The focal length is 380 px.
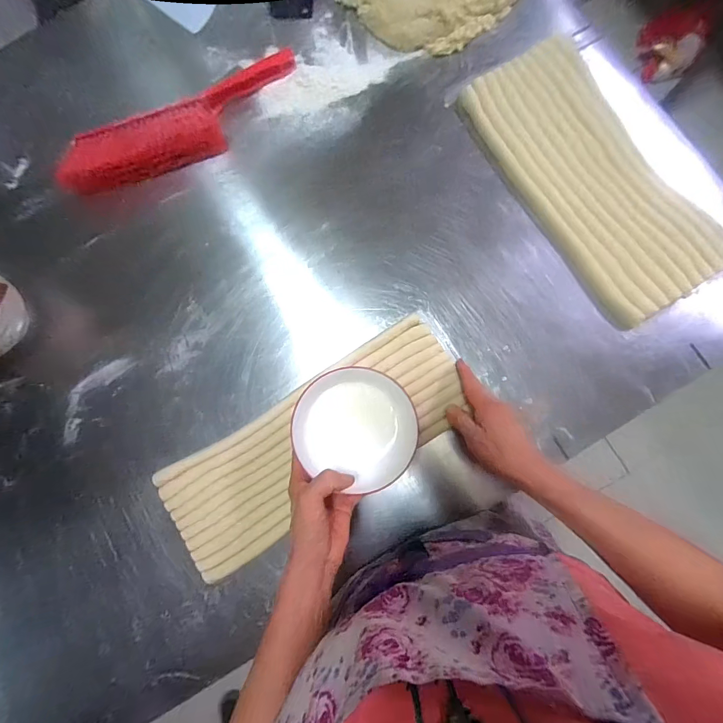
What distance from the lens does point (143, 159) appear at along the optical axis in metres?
0.575

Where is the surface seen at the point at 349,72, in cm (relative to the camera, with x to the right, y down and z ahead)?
(-1.9, -46.9, 61.1)

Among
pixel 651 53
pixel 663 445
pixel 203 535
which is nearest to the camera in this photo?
pixel 203 535

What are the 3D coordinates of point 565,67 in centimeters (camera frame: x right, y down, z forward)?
(30.9, -44.5, 56.8)

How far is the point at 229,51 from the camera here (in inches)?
25.07

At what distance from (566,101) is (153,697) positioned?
1011 millimetres

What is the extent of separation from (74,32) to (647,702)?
1034 mm

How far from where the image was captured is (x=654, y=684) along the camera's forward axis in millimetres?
169

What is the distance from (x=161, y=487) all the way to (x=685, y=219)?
82.0 cm

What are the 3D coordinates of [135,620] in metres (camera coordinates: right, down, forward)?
(-0.311, 0.357, 0.518)

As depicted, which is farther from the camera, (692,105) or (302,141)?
(692,105)

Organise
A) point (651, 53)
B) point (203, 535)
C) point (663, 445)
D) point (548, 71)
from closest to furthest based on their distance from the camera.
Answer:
point (203, 535) < point (548, 71) < point (651, 53) < point (663, 445)

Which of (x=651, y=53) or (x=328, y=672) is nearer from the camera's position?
(x=328, y=672)

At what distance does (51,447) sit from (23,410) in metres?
0.074

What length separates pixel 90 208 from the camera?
587 millimetres

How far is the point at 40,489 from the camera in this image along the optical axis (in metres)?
0.565

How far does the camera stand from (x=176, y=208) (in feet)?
1.894

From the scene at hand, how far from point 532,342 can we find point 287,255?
1.250 feet

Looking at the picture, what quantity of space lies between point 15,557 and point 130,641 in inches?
8.78

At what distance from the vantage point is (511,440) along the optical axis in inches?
16.18

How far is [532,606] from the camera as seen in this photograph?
0.219m

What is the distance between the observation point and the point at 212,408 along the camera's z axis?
548 millimetres

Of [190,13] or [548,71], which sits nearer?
[548,71]
